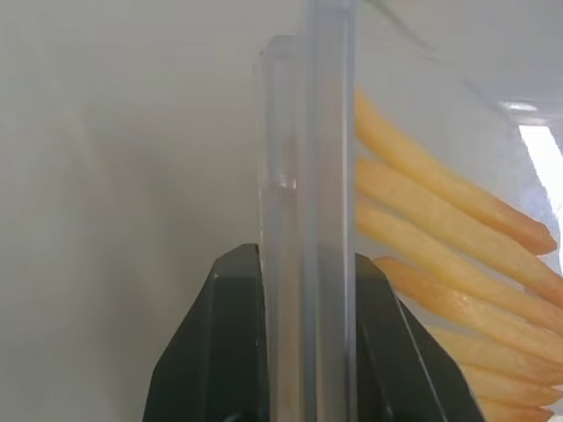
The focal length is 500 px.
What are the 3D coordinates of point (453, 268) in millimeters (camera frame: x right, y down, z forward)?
(42, 14, 124)

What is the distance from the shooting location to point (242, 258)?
0.082m

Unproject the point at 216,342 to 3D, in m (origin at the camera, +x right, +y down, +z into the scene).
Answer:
(-0.009, 0.018, 0.066)

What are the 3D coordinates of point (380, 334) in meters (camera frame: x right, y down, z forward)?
(0.014, 0.017, 0.069)

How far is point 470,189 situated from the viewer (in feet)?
0.438

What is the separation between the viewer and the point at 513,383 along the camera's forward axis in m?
0.124

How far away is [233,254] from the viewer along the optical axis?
8.4cm

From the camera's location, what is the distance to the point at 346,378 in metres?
0.070

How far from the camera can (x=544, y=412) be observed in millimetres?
128

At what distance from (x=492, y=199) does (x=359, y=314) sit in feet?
0.265

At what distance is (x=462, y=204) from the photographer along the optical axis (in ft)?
0.429

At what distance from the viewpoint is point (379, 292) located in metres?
0.078

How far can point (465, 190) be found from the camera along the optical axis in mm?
132
